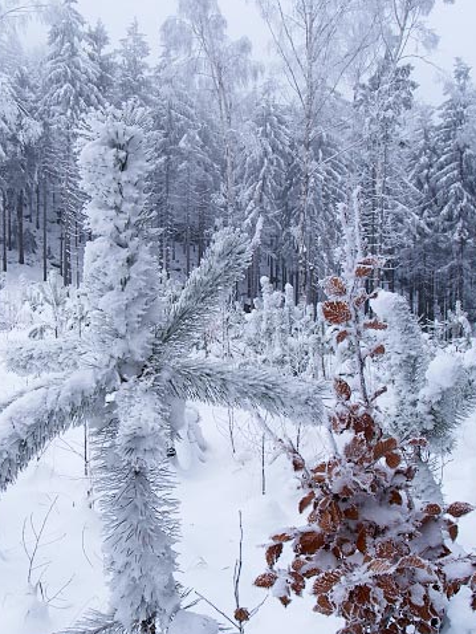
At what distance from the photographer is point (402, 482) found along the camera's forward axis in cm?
160

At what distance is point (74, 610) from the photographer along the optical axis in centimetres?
286

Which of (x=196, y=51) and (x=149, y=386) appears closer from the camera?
(x=149, y=386)

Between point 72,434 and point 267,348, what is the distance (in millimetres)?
3237

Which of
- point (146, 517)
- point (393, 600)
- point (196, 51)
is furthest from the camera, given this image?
point (196, 51)

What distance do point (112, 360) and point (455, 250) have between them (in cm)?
2630

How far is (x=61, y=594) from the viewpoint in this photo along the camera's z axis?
9.88 feet

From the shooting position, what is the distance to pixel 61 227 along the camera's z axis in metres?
29.8

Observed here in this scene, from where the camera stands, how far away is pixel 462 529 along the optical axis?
12.2 ft

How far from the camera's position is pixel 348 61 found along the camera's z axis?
12.8 meters

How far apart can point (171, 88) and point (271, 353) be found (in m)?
21.8

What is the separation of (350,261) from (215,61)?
14.0m

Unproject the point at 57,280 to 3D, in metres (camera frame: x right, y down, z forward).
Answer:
(-2.97, -0.60, 8.14)

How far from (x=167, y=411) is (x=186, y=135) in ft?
83.7

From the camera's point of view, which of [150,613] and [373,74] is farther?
[373,74]

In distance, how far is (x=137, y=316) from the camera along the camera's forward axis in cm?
111

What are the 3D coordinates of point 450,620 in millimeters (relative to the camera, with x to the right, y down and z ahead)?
(1084, 1556, 2622)

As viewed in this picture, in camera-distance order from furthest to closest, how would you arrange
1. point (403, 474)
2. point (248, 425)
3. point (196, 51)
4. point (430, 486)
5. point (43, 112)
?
point (43, 112), point (196, 51), point (248, 425), point (430, 486), point (403, 474)

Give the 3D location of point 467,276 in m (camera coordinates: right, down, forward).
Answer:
(11.07, -1.93, 25.24)

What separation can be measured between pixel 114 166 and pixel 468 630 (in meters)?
2.78

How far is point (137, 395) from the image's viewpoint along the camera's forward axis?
1.04m

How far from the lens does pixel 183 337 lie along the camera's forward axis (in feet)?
4.02
